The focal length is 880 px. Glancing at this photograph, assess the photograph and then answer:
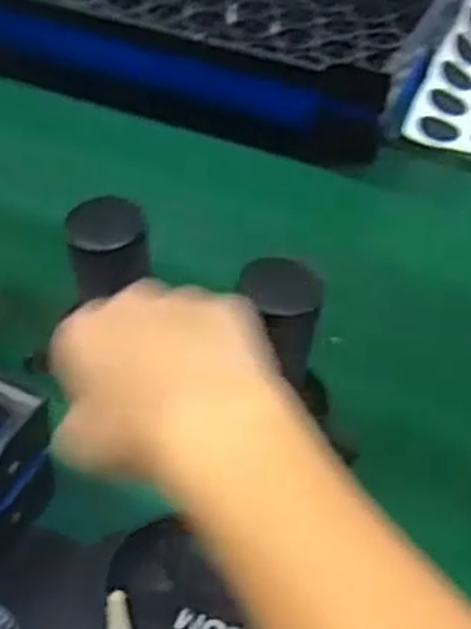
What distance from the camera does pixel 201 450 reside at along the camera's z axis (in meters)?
0.289

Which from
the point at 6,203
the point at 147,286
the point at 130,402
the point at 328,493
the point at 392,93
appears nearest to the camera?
the point at 328,493

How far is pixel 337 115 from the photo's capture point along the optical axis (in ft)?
3.096

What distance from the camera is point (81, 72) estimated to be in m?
1.118

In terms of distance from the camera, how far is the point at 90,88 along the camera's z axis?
112.5cm

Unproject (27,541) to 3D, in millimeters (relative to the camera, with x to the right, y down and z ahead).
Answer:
(-140, 153, 577)

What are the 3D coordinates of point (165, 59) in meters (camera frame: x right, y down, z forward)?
(-0.083, -0.297, 1.046)

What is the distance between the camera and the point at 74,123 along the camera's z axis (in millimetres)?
1171

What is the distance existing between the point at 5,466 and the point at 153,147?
2.191ft

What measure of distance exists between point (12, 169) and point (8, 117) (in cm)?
8.0

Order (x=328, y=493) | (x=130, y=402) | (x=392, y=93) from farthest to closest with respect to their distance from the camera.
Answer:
(x=392, y=93) > (x=130, y=402) > (x=328, y=493)

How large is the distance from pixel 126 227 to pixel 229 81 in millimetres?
479

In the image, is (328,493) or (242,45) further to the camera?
(242,45)

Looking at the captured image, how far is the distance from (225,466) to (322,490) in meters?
0.032

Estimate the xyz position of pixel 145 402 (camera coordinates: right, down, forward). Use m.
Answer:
(-0.032, 0.032, 0.313)

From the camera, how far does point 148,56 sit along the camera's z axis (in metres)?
1.059

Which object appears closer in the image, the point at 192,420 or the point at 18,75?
the point at 192,420

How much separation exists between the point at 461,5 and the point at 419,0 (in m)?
0.063

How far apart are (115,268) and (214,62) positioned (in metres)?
0.510

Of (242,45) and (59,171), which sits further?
(59,171)

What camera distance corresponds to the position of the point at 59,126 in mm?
1186

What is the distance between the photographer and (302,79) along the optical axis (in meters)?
0.954

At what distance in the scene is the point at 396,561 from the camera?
26.5cm
